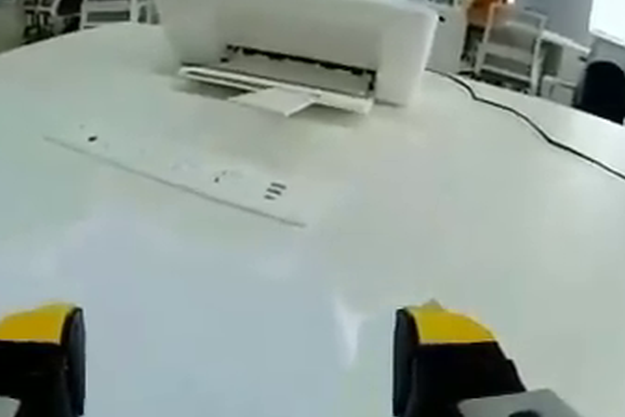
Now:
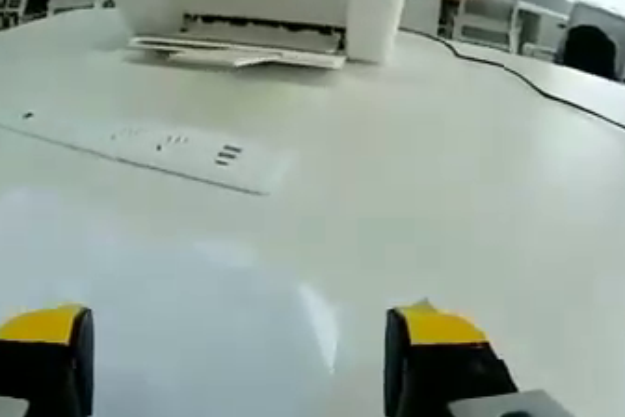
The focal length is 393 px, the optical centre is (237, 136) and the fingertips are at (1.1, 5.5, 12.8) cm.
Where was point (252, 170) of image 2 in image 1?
[291, 203]
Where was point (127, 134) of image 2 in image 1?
[171, 161]
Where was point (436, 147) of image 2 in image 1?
[448, 192]
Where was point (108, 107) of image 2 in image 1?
[152, 132]
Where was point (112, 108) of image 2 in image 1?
[156, 134]
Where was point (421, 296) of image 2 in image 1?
[430, 298]
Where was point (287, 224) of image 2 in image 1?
[320, 252]
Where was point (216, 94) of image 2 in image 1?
[256, 128]
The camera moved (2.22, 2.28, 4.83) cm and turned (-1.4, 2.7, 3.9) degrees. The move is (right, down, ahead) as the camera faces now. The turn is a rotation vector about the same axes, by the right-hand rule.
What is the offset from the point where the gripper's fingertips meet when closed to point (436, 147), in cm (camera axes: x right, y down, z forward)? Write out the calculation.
In image 1: (448, 192)
Lens distortion: too large to triangulate
Estimated depth ≈ 28.0 cm
Right of the camera ≈ 15.6 cm
Down from the camera ≈ 0.9 cm
Offset = (right, down, depth) − fingertips = (15.6, 0.9, 28.0) − (1.1, 5.5, 12.8) = (14.5, -4.6, 15.2) cm
If I closed now, would that point be between the fingertips? no
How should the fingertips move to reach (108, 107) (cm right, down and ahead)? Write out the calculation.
In image 1: (152, 132)
Lens distortion: too large to triangulate
Estimated depth ≈ 34.8 cm
Right of the camera ≈ -11.8 cm
Down from the camera ≈ -2.7 cm
Offset = (right, down, depth) − fingertips = (-11.8, -2.7, 34.8) − (1.1, 5.5, 12.8) = (-12.9, -8.2, 22.0) cm
If I closed now, would that point be between the fingertips? no
